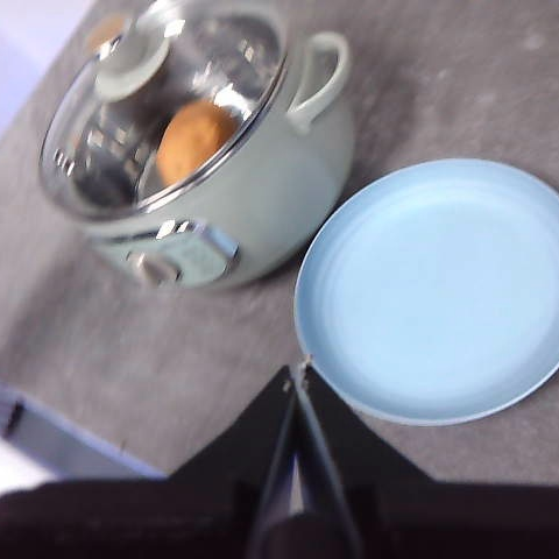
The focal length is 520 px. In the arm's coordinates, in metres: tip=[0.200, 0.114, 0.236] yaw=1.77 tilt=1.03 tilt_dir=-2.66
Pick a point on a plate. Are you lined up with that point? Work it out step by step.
Plate: at (445, 285)
Spot straight below the gripper: (454, 525)
Offset right in the image: about 0.020 m
Offset up in the image: about 0.152 m
Image right, in the arm's axes = (cos(yaw), sin(yaw)) = (cos(1.77), sin(1.77)) = (-0.198, 0.980)
Image up, in the arm's axes = (-sin(yaw), cos(yaw)) = (-0.980, -0.198)
Move = offset right * image right + offset up * image up = 0.020 * (-0.198, 0.980) + 0.152 * (-0.980, -0.198) = (-0.153, -0.010) m
New position = tip + move = (0.200, 0.114) + (-0.153, -0.010) = (0.047, 0.104) m
Distance to move = sqrt((-0.153)^2 + (-0.010)^2) = 0.153 m
Lined up (within 0.02 m)? 0.153 >= 0.02, so no
